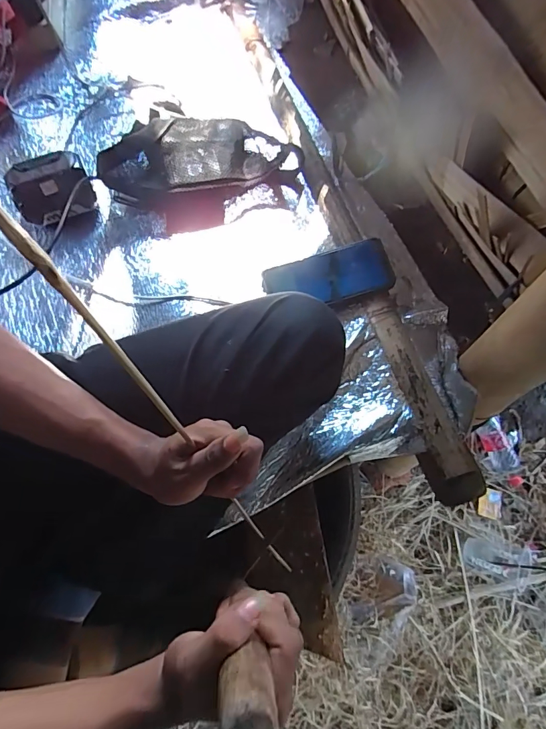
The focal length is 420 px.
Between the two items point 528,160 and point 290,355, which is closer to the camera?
point 290,355

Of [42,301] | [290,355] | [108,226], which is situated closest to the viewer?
[290,355]

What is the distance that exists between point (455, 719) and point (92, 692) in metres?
0.913

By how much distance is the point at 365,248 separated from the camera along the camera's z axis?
0.585 meters

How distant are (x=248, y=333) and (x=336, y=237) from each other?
0.951 ft

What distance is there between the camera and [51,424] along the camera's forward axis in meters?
0.329

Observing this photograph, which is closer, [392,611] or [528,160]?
[528,160]

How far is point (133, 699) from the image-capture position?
270 millimetres

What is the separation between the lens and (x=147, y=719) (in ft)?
0.868

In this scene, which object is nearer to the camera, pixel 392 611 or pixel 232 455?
pixel 232 455

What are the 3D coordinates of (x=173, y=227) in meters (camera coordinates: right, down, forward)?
(-0.162, -0.221, 0.669)

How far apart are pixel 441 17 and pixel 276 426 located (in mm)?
529

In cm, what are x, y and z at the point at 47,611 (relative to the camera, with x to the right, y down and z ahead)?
(-21.5, 23.5, 39.1)

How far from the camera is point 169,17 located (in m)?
0.762

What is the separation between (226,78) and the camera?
71.4 cm

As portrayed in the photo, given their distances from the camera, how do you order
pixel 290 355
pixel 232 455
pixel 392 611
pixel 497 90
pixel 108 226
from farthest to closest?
pixel 392 611 → pixel 108 226 → pixel 497 90 → pixel 290 355 → pixel 232 455

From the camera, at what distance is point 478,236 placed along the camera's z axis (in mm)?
515

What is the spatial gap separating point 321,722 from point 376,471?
487 mm

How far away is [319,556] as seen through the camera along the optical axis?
58.7cm

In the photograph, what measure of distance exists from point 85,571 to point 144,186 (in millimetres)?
491

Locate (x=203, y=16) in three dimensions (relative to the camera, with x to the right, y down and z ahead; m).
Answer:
(-0.128, -0.639, 0.769)

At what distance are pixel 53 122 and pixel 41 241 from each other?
0.223 meters

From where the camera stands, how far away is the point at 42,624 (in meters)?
0.390
